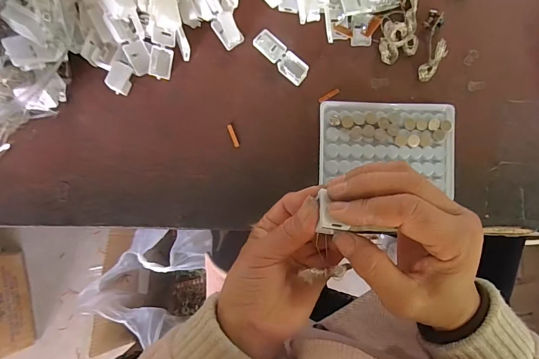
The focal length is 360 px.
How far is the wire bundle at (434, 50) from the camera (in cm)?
34.1
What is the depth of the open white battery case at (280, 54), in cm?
33.7
